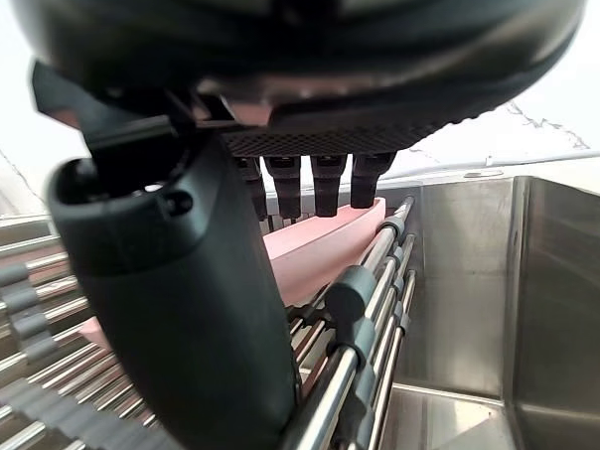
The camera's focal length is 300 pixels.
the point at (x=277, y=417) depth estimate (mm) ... 68
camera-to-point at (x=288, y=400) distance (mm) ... 71
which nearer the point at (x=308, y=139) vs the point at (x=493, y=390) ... point at (x=308, y=139)
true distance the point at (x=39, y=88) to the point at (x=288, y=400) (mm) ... 79
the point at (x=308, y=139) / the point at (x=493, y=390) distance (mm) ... 308
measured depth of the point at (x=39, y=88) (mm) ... 51
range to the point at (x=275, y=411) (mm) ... 67
